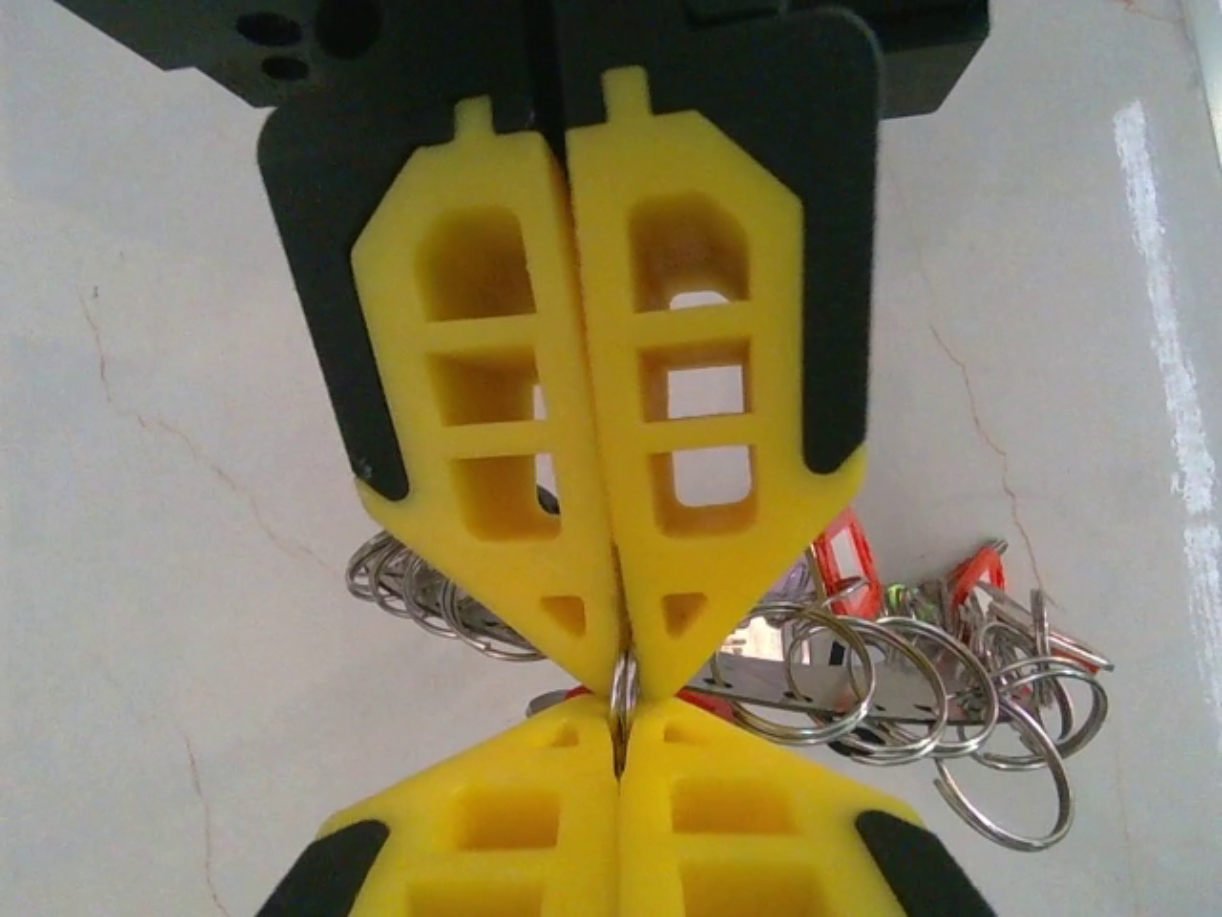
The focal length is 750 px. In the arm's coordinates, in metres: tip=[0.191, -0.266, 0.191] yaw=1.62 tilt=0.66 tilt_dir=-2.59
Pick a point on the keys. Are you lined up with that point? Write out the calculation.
Keys: at (844, 566)
Where the gripper would land if it went straight down: (803, 615)
Gap right in the image ≈ 0.016 m
Gap up in the image ≈ 0.016 m
Image right, in the arm's axes = (cos(yaw), sin(yaw)) = (cos(1.62), sin(1.62)) = (-0.049, 0.999)
Image up, in the arm's axes = (-sin(yaw), cos(yaw)) = (-0.999, -0.049)
Move = gap right · image right + gap up · image up = 0.016 · (-0.049, 0.999) + 0.016 · (-0.999, -0.049) = (-0.017, 0.015) m
New position = tip + move = (0.191, -0.266) + (-0.017, 0.015) = (0.174, -0.251) m
Length of the move = √((-0.017)² + 0.015²) = 0.023 m
Lined up (within 0.02 m)? 0.023 ≥ 0.02, so no
